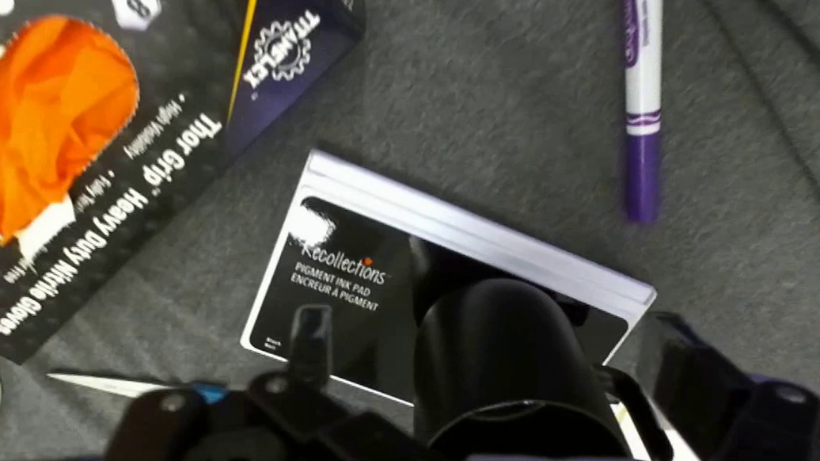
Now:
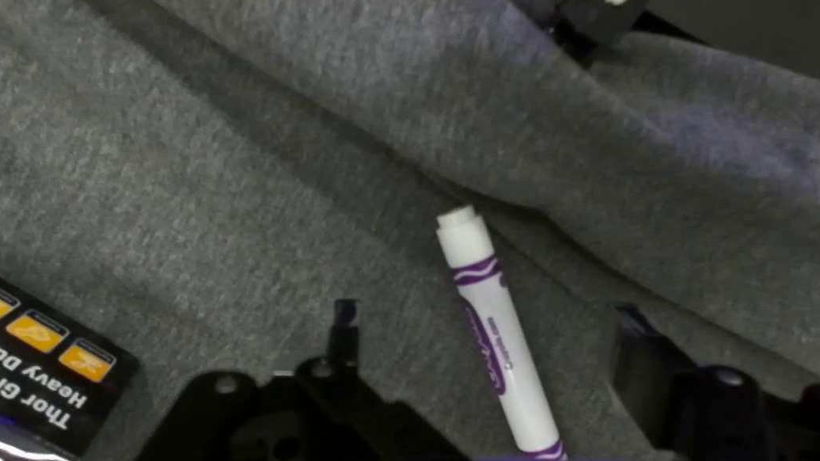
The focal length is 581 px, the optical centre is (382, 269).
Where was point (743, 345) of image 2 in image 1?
[817, 69]
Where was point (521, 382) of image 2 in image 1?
[652, 67]
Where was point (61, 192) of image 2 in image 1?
out of view
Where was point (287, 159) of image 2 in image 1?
out of view
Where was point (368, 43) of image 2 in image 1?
out of view
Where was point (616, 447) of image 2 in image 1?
[697, 136]
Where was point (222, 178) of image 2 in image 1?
out of view
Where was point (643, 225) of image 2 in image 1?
out of view
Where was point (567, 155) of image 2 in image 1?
out of view
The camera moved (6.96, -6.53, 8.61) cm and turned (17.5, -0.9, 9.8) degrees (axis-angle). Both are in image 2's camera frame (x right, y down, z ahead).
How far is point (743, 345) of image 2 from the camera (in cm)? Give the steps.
In image 1: (817, 69)
Lens distortion: small
Without the rotation = (817, 69) rotated by (-17.5, 0.9, -9.8) degrees = (776, 186)
Parallax in y = 186 - 345 = -159 px
Pixels from centre = 186 - 269 = -83 px
Depth = (focal length × move down - pixels from centre × move ahead) / parallax = (581 × (-6.53) - (-83) × 8.61) / (-159) = (-3793.93 - (-714.63)) / (-159) = -3079.3 / (-159) = 19.4 cm
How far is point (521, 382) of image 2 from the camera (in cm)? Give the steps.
In image 1: (652, 67)
Lens distortion: small
Without the rotation = (652, 67) rotated by (-17.5, 0.9, -9.8) degrees = (623, 210)
Parallax in y = 210 - 382 = -172 px
Pixels from centre = 210 - 269 = -59 px
Depth = (focal length × move down - pixels from centre × move ahead) / parallax = (581 × (-6.53) - (-59) × 8.61) / (-172) = (-3793.93 - (-507.99)) / (-172) = -3285.94 / (-172) = 19.1 cm
